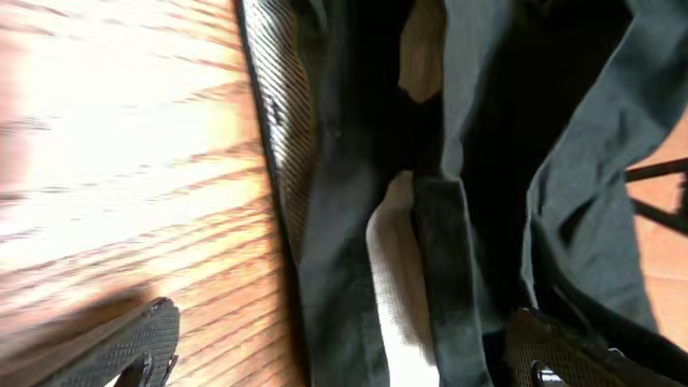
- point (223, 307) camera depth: 119 mm
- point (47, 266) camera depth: 84 mm
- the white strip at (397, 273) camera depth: 134 mm
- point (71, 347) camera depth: 64 mm
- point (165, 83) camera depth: 99 mm
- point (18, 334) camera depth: 81 mm
